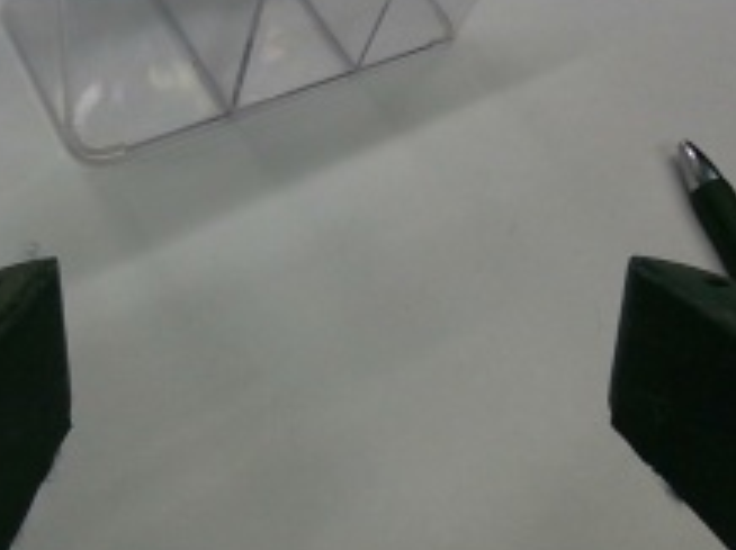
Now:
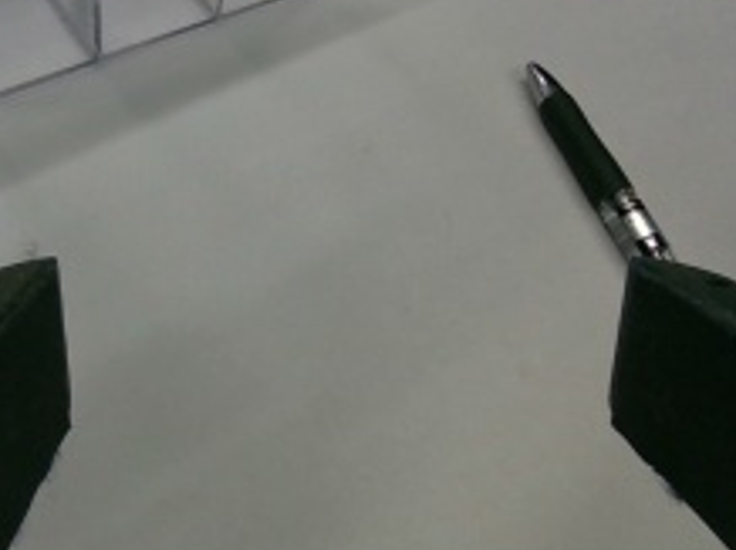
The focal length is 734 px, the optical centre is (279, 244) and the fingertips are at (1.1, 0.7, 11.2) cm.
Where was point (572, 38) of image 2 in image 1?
[728, 114]
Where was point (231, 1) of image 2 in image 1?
[374, 51]
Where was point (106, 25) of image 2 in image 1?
[248, 72]
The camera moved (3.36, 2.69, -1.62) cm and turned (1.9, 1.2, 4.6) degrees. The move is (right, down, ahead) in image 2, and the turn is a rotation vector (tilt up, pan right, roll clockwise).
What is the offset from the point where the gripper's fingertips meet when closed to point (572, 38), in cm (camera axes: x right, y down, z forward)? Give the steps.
Match in image 1: (728, 114)
Lens distortion: small
With the camera's turn undone = (728, 114) rotated by (-1.9, -1.2, -4.6) degrees = (694, 106)
Shift in x = 694 - 572 = 122 px
Pixels from centre = 694 - 279 = 415 px
Depth = (focal length * move right - pixels from centre * move ahead) / shift = (734 * 3.36 - 415 * (-1.62)) / 122 = (2466.24 - (-672.3)) / 122 = 3138.54 / 122 = 25.7 cm
Right of the camera = (x - centre x) * depth / focal length = (572 - 279) * 25.7 / 734 = 10.3 cm
Down from the camera = (y - centre y) * depth / focal length = (38 - 244) * 25.7 / 734 = -7.2 cm
Offset = (right, down, depth) - fingertips = (10.3, -7.2, 25.7) - (1.1, 0.7, 11.2) = (9.2, -7.9, 14.5) cm
Between the fingers? no
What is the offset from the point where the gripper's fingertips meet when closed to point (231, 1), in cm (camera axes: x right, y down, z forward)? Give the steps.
Match in image 1: (374, 51)
Lens distortion: small
With the camera's turn undone = (374, 51) rotated by (-1.9, -1.2, -4.6) degrees = (343, 71)
Shift in x = 343 - 231 = 112 px
Pixels from centre = 343 - 279 = 64 px
Depth = (focal length * move right - pixels from centre * move ahead) / shift = (734 * 3.36 - 64 * (-1.62)) / 112 = (2466.24 - (-103.68)) / 112 = 2569.92 / 112 = 22.9 cm
Right of the camera = (x - centre x) * depth / focal length = (231 - 279) * 22.9 / 734 = -1.5 cm
Down from the camera = (y - centre y) * depth / focal length = (1 - 244) * 22.9 / 734 = -7.6 cm
Offset = (right, down, depth) - fingertips = (-1.5, -7.6, 22.9) - (1.1, 0.7, 11.2) = (-2.6, -8.3, 11.7) cm
Between the fingers? no
